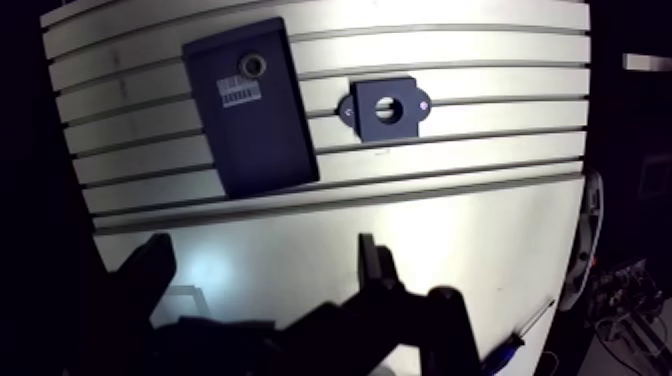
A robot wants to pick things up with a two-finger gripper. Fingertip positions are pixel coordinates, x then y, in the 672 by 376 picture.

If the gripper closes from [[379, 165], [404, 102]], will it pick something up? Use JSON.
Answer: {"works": false, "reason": "finger_hits_object"}

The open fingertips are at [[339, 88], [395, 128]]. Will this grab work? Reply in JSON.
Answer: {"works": false, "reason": "finger_hits_object"}

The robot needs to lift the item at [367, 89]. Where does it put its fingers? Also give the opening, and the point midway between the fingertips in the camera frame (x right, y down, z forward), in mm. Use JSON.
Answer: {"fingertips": [[353, 139], [373, 72]], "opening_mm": 90, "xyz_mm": [39, -116, 472]}

